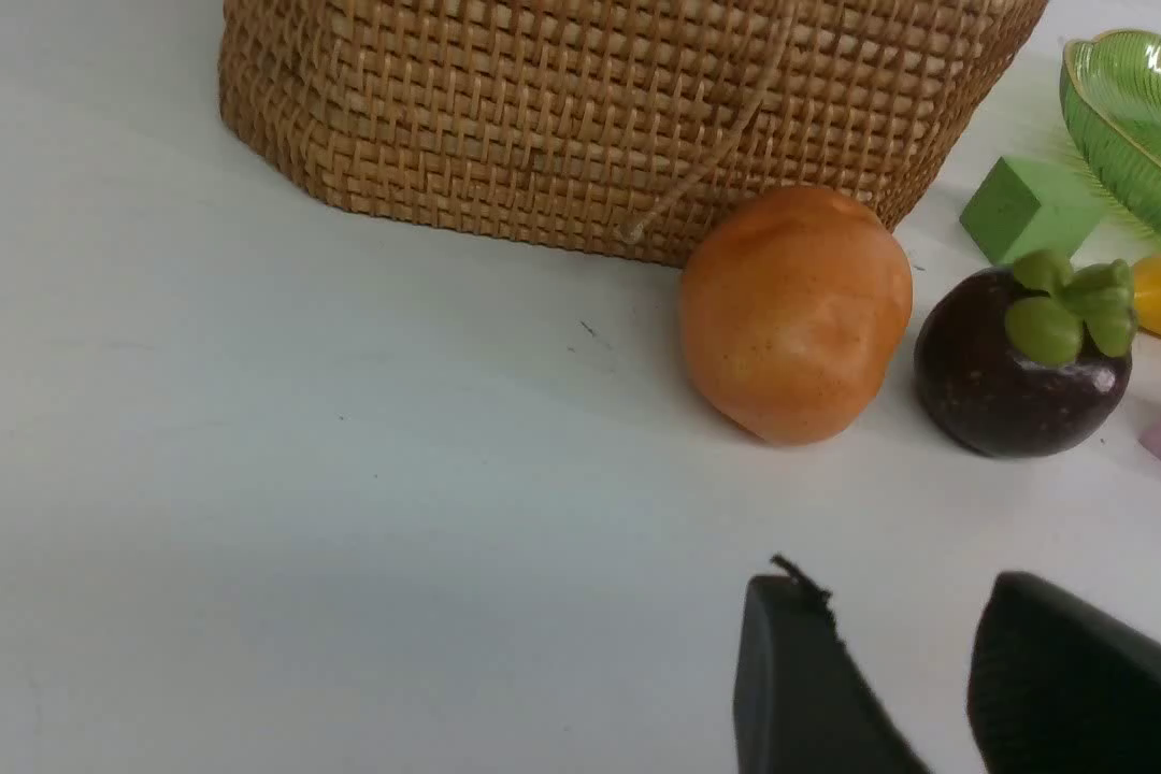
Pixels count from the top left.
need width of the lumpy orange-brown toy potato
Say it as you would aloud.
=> seven centimetres
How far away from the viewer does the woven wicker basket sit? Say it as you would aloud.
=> twenty-nine centimetres
